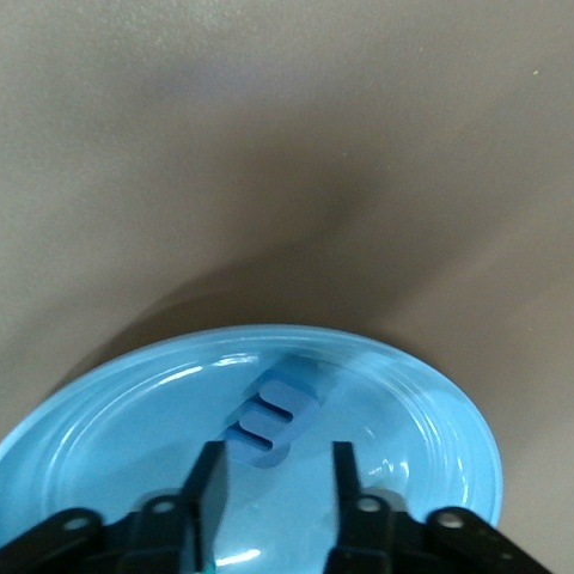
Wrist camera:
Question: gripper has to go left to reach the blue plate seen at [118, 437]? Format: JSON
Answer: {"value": true}

